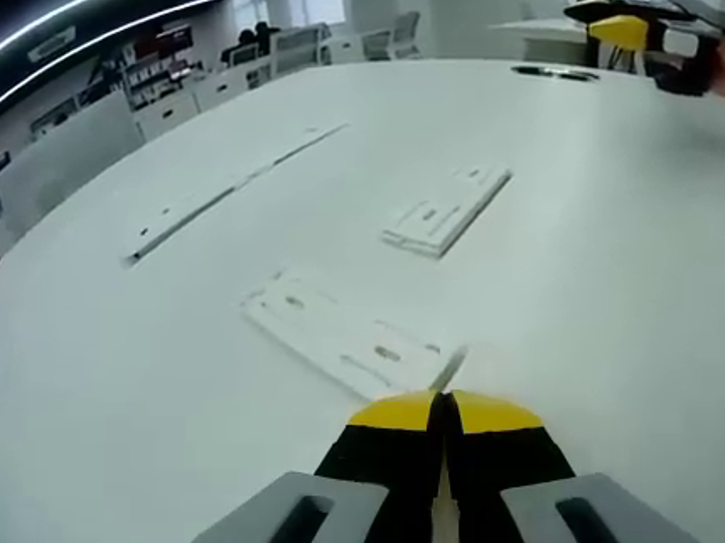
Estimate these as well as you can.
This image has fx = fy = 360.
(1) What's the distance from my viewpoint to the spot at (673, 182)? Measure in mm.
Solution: The camera is 208 mm from the spot at (673, 182).
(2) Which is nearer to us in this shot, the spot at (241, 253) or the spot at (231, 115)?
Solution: The spot at (241, 253) is the nearer one.
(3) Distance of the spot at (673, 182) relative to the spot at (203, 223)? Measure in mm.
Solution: ~443 mm
